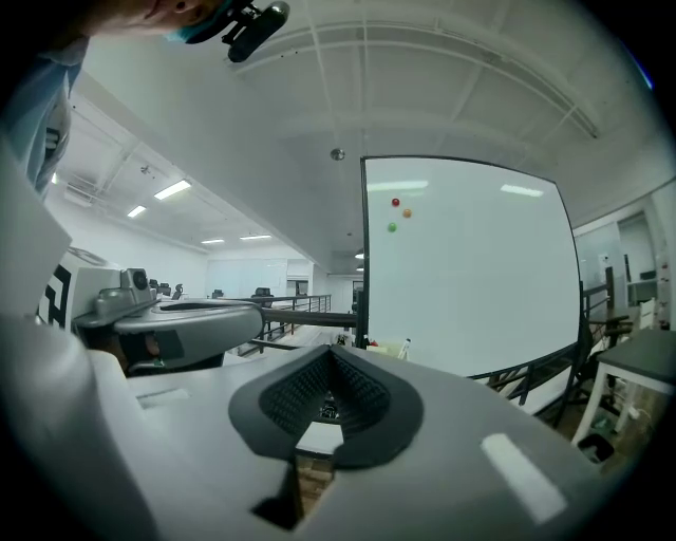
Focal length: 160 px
Judge whether the box at 386,348 lies more than 32 cm away from the camera.
Answer:
Yes
Quick one: depth of pixel 223,254? A rough figure will do.
Answer:
About 476 cm
In the actual world, pixel 223,254 is how far from the box at 386,348? A rough figure will do.
Answer:
About 593 cm
For this image, determine the depth of pixel 226,209. A rough figure will do.
Answer:
About 343 cm
Estimate how far from the lens pixel 357,222 is. A rough figure will do.
Answer:
About 427 cm
How far into the scene is pixel 430,133, counting from the camera? A rough figure will do.
Answer:
About 180 cm
